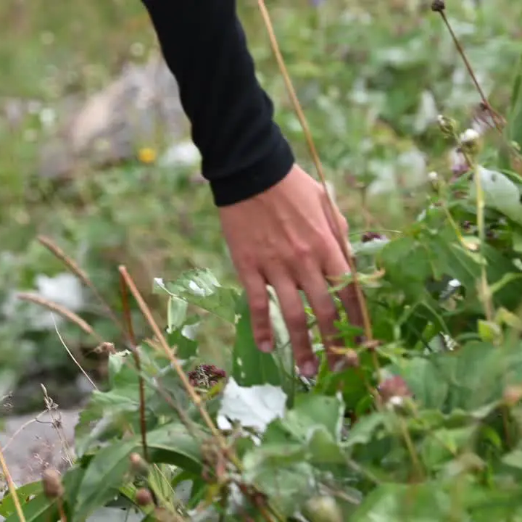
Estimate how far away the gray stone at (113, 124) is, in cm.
546.9
